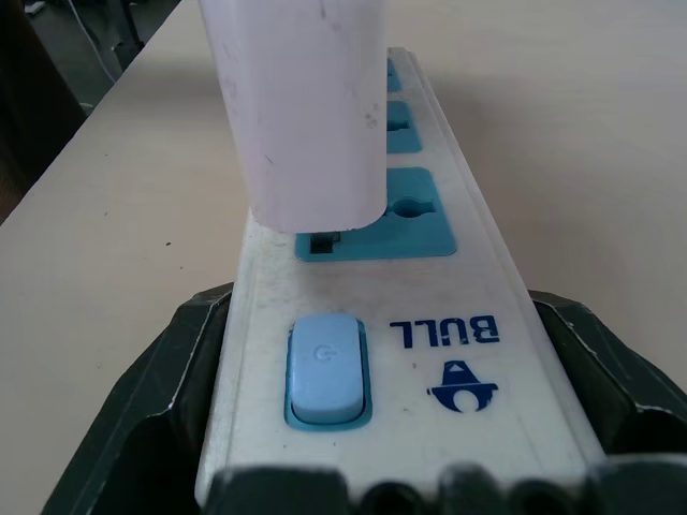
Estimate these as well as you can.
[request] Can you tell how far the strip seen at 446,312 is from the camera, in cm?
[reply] Looks like 7 cm.
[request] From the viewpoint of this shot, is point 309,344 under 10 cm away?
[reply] Yes
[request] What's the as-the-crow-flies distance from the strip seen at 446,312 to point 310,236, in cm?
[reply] About 3 cm.
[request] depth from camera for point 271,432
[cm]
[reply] Looks like 6 cm.
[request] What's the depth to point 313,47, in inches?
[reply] Roughly 2 in.
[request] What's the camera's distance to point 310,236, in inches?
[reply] I'd estimate 3 in.
